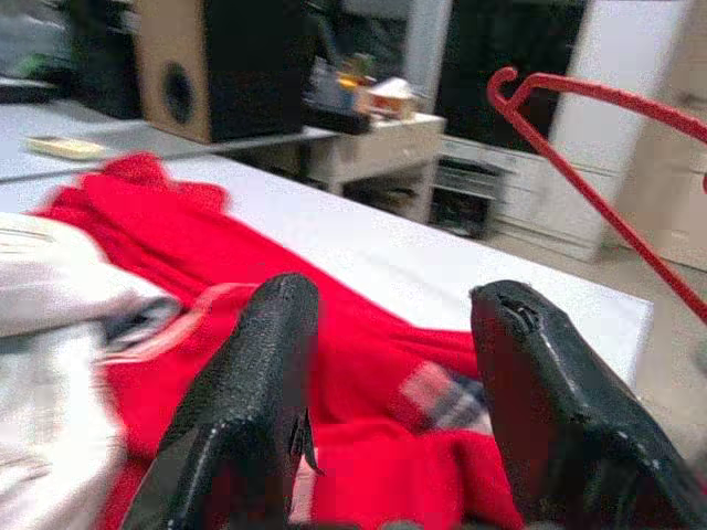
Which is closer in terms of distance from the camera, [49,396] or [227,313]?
[49,396]

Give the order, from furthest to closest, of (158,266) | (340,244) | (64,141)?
(64,141) > (340,244) > (158,266)

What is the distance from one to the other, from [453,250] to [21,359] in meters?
0.425

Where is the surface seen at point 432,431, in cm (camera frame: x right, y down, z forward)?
(3.8, 8.1, 21.9)

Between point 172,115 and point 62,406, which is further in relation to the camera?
point 172,115

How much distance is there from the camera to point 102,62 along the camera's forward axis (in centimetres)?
100.2

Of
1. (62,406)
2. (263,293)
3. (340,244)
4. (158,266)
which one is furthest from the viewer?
(340,244)

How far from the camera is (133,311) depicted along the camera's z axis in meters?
0.281

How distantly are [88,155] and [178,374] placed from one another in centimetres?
62.4

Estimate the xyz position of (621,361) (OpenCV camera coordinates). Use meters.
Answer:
(0.219, 0.078, 0.362)

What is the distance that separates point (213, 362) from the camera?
6.9cm

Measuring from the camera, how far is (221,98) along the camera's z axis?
85.1 cm

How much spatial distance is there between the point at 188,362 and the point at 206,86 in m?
0.717

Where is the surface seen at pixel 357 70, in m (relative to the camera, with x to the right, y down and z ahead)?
(0.008, -0.531, 1.194)

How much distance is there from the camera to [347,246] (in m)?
0.511

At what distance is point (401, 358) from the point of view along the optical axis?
23.7cm

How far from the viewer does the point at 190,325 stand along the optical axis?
11.03 inches

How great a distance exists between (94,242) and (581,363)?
0.425 metres

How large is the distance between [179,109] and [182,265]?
2.162ft

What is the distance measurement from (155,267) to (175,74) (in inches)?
26.42

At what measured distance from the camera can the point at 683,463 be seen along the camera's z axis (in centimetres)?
5.6

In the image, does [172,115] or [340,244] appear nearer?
[340,244]

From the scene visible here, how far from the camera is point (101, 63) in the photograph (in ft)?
3.306
